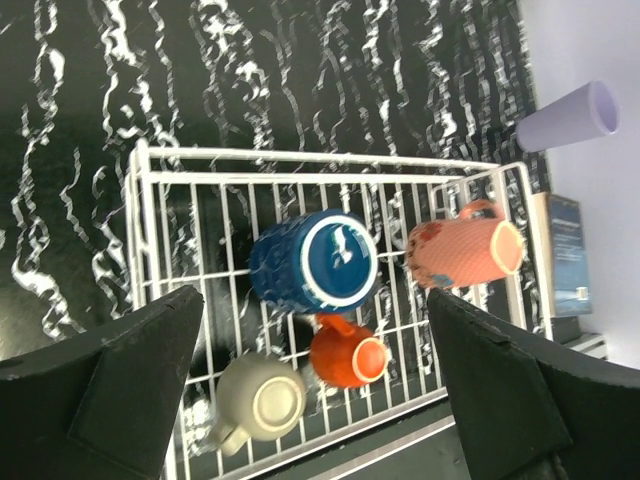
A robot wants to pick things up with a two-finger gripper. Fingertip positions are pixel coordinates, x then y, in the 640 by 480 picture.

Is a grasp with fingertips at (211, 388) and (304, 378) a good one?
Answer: Yes

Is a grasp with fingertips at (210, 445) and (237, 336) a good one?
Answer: No

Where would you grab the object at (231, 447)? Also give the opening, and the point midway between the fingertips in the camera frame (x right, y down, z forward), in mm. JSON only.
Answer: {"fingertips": [[247, 448], [271, 343]], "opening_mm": 84, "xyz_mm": [-51, 124, 320]}

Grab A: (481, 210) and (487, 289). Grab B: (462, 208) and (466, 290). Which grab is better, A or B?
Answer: A

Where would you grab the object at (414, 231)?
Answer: [[469, 207], [482, 293]]

